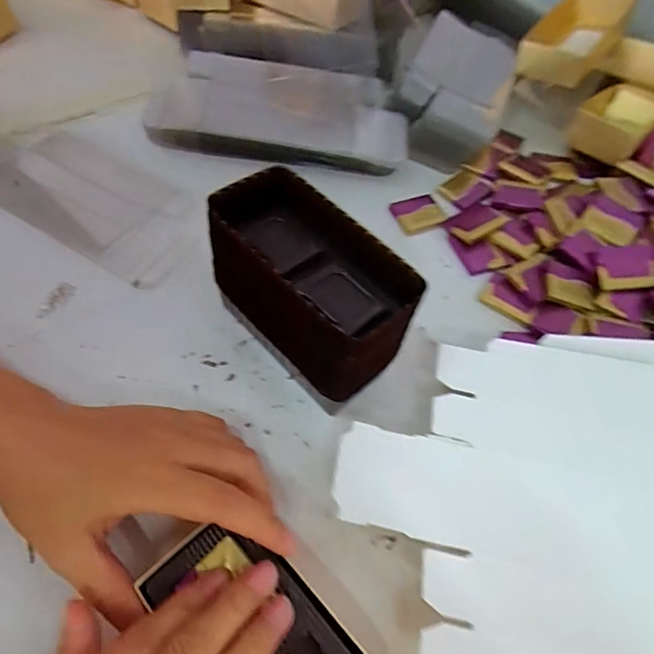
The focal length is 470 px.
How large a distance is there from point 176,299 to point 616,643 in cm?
29.6

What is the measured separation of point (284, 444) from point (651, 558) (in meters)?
0.192

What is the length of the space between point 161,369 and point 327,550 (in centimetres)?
14.2

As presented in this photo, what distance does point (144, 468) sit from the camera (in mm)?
200

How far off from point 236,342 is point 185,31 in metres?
0.374

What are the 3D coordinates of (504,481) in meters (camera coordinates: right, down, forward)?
(0.093, 0.081, 0.247)

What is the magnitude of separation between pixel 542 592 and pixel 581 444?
0.081 meters

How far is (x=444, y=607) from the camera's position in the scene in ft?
0.689

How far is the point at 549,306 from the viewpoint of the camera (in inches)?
13.22

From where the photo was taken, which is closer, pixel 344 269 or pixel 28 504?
pixel 28 504

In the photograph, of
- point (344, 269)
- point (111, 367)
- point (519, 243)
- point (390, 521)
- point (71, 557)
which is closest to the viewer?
point (71, 557)

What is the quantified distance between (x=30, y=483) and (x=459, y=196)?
0.353 metres

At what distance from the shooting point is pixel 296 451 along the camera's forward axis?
0.879 feet

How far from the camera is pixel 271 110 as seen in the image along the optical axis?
423mm

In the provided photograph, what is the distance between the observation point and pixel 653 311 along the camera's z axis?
0.335 metres

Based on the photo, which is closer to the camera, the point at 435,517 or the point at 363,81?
the point at 435,517

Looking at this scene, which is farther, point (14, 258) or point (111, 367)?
point (14, 258)

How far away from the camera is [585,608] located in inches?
8.44

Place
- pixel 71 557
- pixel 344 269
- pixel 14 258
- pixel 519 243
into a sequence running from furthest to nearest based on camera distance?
pixel 519 243
pixel 14 258
pixel 344 269
pixel 71 557

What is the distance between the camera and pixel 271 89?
0.398 metres

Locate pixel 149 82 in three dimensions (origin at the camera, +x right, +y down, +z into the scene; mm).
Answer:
(-156, -214, 417)

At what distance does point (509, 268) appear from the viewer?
0.346 metres

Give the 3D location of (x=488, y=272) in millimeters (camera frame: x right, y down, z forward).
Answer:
(120, -40, 354)
